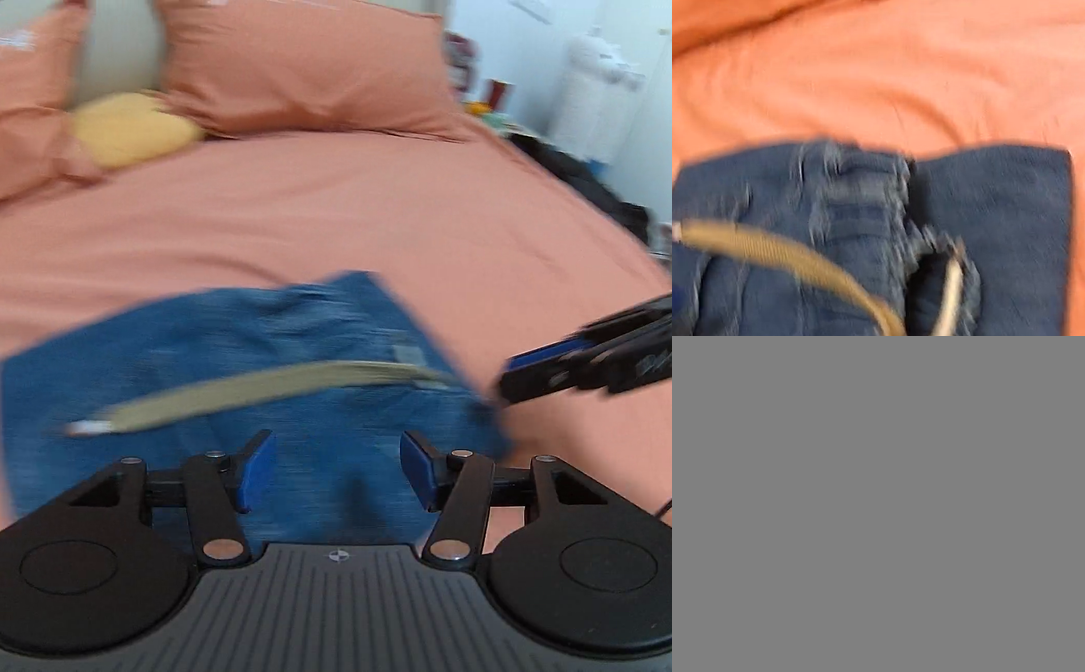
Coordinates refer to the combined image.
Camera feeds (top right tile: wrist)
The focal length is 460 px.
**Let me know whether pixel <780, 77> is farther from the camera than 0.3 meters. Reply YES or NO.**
YES.

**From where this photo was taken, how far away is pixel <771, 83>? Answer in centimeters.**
58.5 centimeters.

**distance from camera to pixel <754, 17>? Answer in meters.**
0.764 meters.

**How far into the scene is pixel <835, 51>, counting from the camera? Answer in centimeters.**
56.4 centimeters.

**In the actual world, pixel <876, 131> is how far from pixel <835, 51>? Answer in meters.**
0.192 meters.

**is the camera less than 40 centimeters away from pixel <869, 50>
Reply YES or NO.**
NO.

